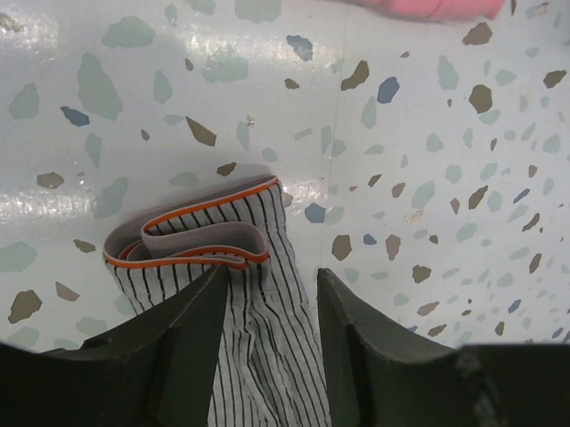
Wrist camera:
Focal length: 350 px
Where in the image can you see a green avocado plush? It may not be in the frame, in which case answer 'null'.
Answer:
null
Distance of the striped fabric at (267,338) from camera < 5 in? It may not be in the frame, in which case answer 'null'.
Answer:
nope
